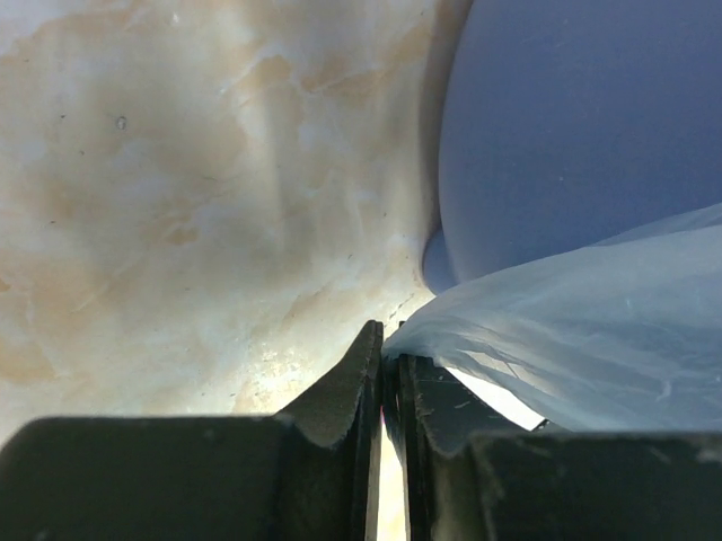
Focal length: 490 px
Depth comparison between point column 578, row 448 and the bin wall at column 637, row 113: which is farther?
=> The bin wall at column 637, row 113.
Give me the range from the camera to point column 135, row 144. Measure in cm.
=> About 10.9 cm.
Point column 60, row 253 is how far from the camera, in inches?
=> About 4.2 in.
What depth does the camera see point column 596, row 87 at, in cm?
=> About 12.8 cm.
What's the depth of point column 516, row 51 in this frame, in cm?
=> About 14.1 cm.
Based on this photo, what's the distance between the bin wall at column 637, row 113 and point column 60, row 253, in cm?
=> About 14.3 cm.
